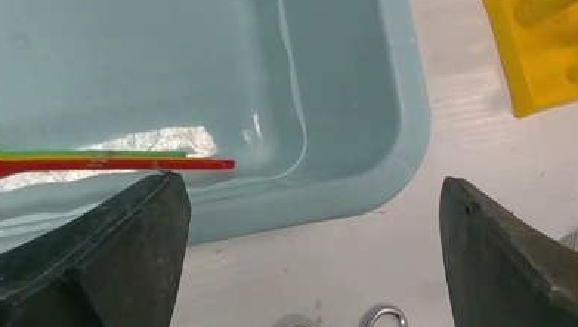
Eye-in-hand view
Measured from the camera, the spot at pixel column 255, row 286 is 34.3 centimeters away.
The range from the camera to the spot at pixel column 37, row 204 is 32.2 centimeters.
The estimated distance from the spot at pixel column 255, row 286 to the spot at pixel column 201, row 14 is 14.8 centimeters.
